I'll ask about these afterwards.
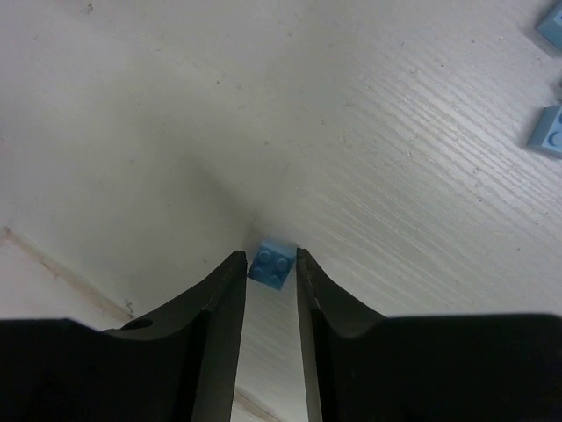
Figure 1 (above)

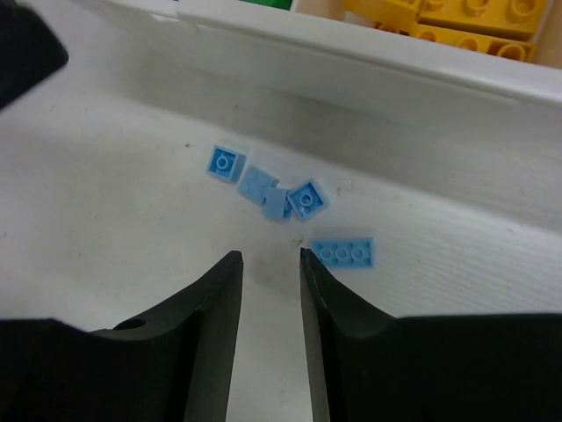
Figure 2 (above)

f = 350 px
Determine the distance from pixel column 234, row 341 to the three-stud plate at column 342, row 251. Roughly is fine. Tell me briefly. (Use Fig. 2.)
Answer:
Roughly 3 inches.
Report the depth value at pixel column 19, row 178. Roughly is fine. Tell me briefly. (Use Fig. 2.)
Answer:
Roughly 10 inches.
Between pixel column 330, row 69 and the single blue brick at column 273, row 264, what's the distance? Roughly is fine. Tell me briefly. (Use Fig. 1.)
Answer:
~3 inches
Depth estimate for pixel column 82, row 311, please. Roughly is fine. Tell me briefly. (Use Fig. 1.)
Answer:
7 inches or so.
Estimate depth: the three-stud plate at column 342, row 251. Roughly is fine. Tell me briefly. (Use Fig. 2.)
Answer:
7 inches, roughly.
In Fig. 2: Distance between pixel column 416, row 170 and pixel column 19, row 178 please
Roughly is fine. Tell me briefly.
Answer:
Somewhere around 10 inches.
